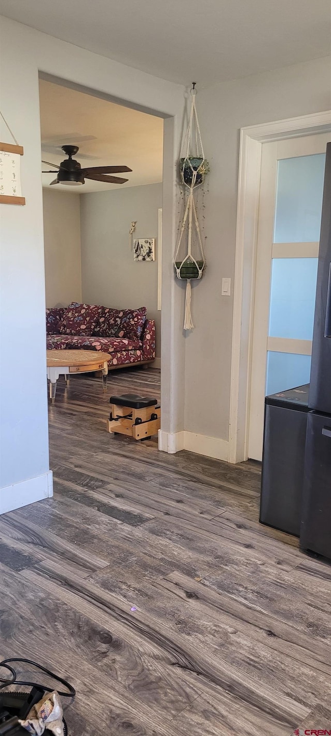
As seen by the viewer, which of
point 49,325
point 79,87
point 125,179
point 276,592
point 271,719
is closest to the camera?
point 271,719

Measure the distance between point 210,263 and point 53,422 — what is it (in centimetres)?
197

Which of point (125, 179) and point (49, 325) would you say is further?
point (49, 325)

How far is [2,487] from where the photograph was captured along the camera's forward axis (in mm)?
2821

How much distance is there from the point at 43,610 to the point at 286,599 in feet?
3.07

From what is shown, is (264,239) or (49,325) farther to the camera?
(49,325)

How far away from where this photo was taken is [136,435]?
13.2 feet

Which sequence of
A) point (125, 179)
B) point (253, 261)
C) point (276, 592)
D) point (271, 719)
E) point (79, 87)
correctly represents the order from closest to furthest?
point (271, 719) → point (276, 592) → point (79, 87) → point (253, 261) → point (125, 179)

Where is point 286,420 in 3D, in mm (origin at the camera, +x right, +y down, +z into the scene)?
(574, 251, 2531)

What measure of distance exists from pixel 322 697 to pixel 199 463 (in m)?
2.02

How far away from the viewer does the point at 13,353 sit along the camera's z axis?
2754 millimetres

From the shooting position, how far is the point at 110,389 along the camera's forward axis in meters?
5.83

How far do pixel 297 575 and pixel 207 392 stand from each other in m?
1.58

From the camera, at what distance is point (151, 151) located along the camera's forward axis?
534 centimetres

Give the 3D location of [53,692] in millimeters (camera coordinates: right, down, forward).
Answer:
(-322, 927, 1531)

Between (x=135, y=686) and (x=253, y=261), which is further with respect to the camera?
(x=253, y=261)

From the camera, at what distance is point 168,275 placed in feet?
11.8

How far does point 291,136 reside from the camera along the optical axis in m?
3.08

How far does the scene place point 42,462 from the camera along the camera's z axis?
9.84 feet

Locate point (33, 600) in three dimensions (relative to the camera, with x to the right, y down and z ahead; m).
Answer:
(-0.51, 0.90, 2.08)

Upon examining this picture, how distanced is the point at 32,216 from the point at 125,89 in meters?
0.97

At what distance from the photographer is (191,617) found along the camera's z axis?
1982 millimetres

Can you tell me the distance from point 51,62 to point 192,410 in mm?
2262
